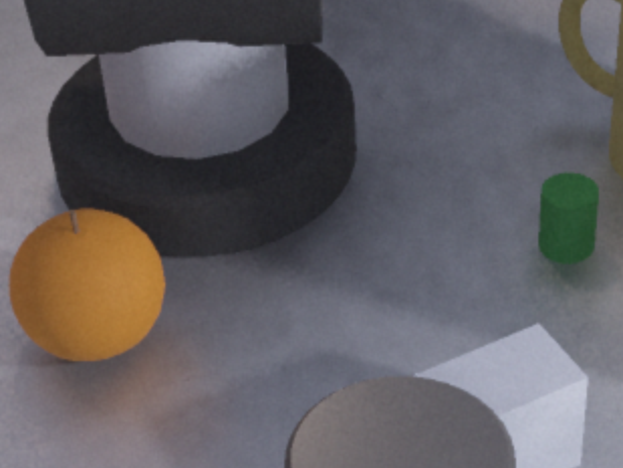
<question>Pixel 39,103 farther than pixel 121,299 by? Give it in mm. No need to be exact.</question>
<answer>170</answer>
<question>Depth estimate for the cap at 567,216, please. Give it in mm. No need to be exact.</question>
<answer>675</answer>
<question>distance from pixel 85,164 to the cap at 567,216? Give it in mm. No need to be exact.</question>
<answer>208</answer>
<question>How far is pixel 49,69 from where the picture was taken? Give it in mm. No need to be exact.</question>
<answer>822</answer>
